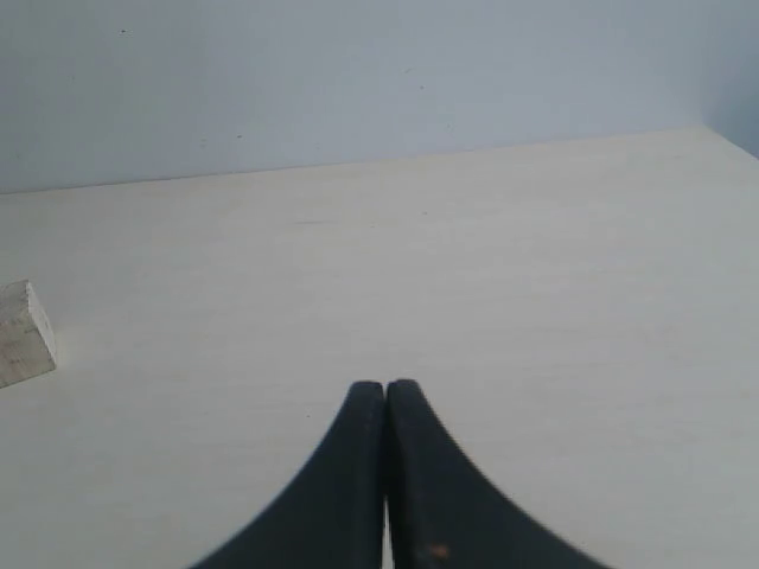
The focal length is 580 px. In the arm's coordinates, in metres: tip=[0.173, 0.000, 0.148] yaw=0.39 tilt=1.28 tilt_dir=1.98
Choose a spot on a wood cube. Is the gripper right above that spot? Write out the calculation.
Wood cube: at (24, 333)
Spot straight below the gripper: below the picture
Error right in the picture ≈ -0.248 m
Error up in the picture ≈ 0.212 m
Picture right, in the arm's axes = (cos(yaw), sin(yaw)) = (cos(0.39), sin(0.39)) = (0.925, 0.380)
Picture up, in the arm's axes = (-sin(yaw), cos(yaw)) = (-0.380, 0.925)
Move = error right × picture right + error up × picture up = -0.248 × (0.925, 0.380) + 0.212 × (-0.380, 0.925) = (-0.310, 0.102) m
New position = tip + move = (0.173, 0.000) + (-0.310, 0.102) = (-0.137, 0.102) m
Length of the move = √((-0.310)² + 0.102²) = 0.326 m
Lined up (within 0.02 m)? 0.326 ≥ 0.02, so no
